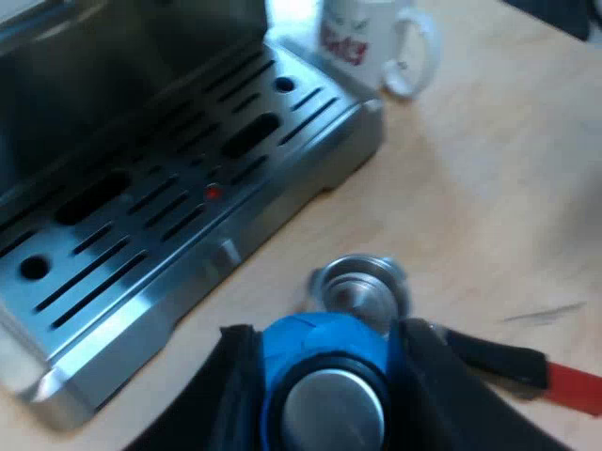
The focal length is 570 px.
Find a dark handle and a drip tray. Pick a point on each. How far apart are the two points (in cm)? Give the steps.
Dark handle: at (523, 365), depth ≈ 35.8 cm
Drip tray: at (119, 237), depth ≈ 35.8 cm
Difference across the image ≈ 26.4 cm
Depth difference = 35.8 - 35.8 = 0.0 cm
Distance = √(difference across the image² + depth difference²) = √(26.4² + 0.0²) = 26.4 cm
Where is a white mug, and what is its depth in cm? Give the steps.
Position in the image: (362, 32)
Edges: (322, 48), (440, 48)
Apparent size = 440 - 322 = 118 px
Real size ≈ 10.4 cm
Depth = focal length · real size / apparent size = 570 · 10.4 / 118 = 50.2 cm
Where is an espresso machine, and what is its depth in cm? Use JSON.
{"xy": [170, 132], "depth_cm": 41.0}
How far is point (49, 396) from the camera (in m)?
0.31
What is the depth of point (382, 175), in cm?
47.6
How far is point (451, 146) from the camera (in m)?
0.50
